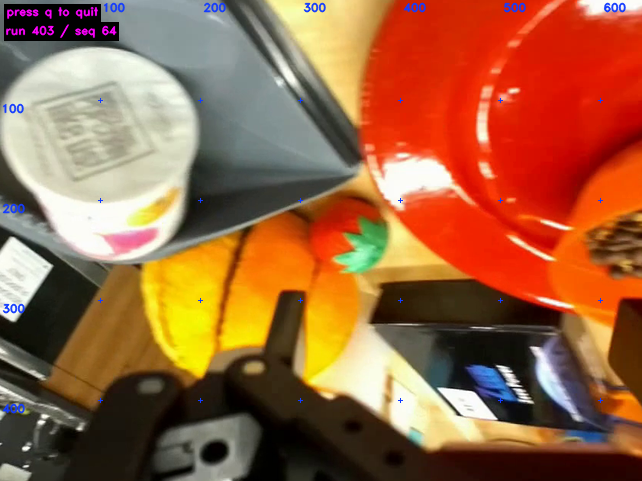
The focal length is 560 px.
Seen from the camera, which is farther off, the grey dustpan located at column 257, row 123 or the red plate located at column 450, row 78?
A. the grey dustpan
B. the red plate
A
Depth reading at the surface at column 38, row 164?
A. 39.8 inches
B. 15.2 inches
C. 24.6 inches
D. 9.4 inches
D
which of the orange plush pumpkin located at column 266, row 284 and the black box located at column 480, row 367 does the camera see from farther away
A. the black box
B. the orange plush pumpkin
A
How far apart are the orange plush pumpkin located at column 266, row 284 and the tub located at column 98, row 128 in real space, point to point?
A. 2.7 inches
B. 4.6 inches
B
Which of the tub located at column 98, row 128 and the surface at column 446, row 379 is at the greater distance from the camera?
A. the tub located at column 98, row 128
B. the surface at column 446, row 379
B
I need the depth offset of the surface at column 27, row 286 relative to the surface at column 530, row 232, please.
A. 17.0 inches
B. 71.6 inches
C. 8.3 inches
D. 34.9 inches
B
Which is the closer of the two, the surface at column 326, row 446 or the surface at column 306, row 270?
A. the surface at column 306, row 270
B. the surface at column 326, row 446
B
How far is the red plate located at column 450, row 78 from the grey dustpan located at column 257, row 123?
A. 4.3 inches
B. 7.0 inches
A
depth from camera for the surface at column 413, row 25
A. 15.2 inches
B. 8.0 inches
B
